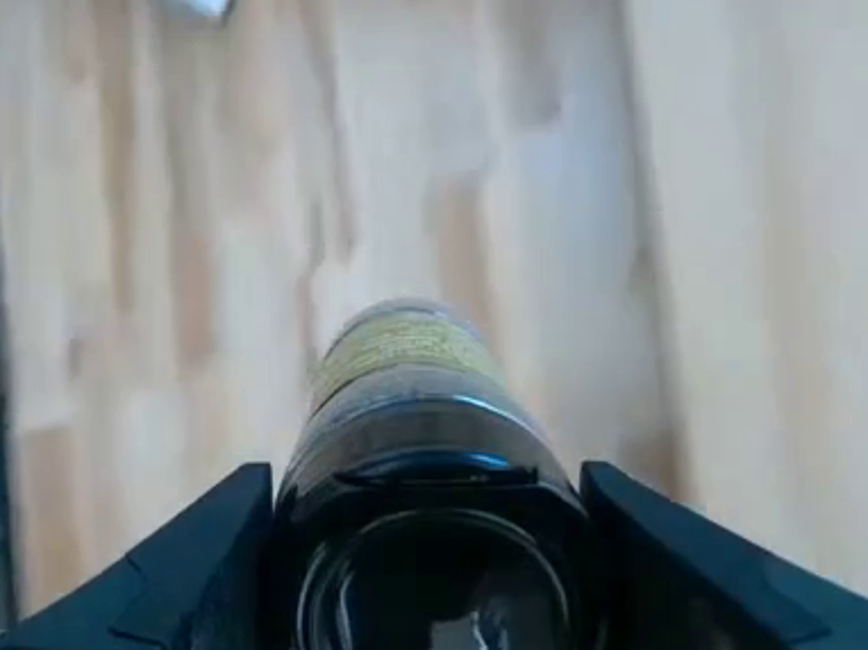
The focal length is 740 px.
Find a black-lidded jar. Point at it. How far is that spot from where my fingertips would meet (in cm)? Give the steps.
Where the fingertips would meet: pixel (428, 494), depth ≈ 10.9 cm
Black-lidded jar: pixel (430, 626), depth ≈ 8.7 cm
Ahead = object depth − fingertip depth = 8.7 − 10.9 = -2.2 cm
Right of the fingertips ≈ -0.2 cm
Down from the fingertips ≈ 1.2 cm
Distance = √(ahead² + right² + down²) = √((-2.2)² + (-0.2)² + 1.2²) = 2.5 cm
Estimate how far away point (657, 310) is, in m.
0.39
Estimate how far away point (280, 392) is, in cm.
45.8
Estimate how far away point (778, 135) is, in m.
0.33
